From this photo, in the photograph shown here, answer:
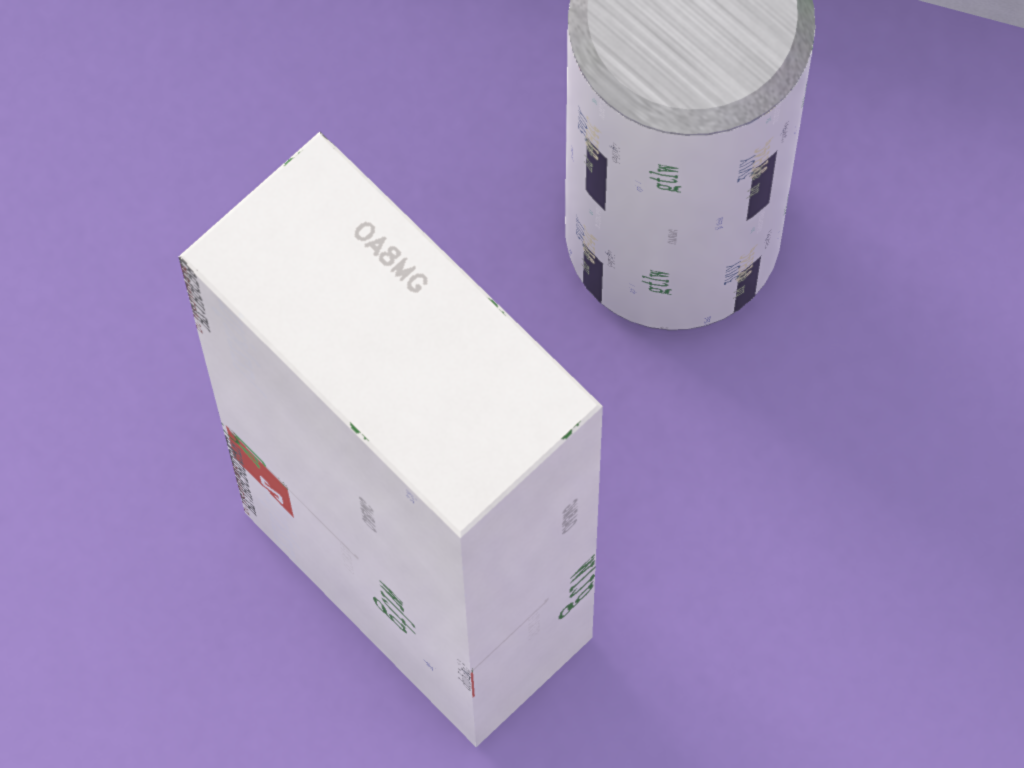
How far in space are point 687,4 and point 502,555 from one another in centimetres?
13.0

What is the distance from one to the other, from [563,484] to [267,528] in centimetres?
16.0

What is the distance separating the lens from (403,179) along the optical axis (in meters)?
0.950

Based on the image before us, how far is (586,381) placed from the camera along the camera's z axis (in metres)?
0.933

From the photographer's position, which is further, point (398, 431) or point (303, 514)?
point (303, 514)

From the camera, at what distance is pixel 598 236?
2.934ft

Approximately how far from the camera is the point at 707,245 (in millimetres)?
879

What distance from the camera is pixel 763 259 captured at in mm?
914

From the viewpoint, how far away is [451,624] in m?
0.811

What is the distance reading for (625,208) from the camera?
2.837 feet

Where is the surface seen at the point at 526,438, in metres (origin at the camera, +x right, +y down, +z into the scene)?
(0.003, 0.011, 0.742)

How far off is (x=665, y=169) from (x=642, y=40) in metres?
0.032

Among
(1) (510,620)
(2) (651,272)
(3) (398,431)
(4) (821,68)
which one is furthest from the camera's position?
(4) (821,68)

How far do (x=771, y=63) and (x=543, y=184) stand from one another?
0.145 metres

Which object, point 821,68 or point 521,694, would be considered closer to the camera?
point 521,694

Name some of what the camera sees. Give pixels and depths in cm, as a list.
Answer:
- can [681, 150]: 82.2 cm

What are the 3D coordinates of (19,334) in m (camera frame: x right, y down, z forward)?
(-0.121, -0.012, 0.938)

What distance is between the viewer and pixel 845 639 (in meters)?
0.912
